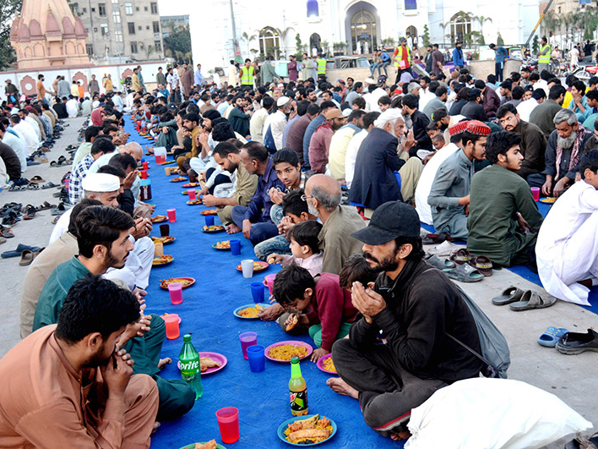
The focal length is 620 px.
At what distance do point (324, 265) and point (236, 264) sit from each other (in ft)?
6.93

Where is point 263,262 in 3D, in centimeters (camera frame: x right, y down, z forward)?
(-37, 40, 646)

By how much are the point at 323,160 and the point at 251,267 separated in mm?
4137

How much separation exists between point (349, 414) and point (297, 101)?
11.4 m

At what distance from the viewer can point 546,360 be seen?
163 inches

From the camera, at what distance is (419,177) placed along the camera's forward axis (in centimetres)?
789

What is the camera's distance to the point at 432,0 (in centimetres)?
4454

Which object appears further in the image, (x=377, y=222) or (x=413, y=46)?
(x=413, y=46)

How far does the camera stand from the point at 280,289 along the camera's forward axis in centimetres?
429

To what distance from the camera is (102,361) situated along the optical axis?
270cm

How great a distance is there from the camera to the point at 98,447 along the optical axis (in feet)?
8.81

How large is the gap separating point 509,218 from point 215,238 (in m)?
3.59

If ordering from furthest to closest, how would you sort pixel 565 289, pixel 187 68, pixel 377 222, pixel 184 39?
pixel 184 39
pixel 187 68
pixel 565 289
pixel 377 222

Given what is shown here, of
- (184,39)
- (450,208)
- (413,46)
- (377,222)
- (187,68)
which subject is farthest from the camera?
(184,39)

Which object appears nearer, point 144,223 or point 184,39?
point 144,223

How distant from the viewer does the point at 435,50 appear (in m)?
23.6

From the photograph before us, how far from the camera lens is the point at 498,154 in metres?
5.69

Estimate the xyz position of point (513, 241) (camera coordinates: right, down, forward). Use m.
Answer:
(2.03, 0.16, 5.84)

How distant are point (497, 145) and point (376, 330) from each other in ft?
9.51

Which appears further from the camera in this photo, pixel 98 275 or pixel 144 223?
pixel 144 223

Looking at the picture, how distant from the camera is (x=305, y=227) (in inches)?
195

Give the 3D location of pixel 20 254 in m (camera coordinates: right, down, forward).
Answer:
(-3.54, 0.38, 7.95)

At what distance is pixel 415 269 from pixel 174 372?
204cm
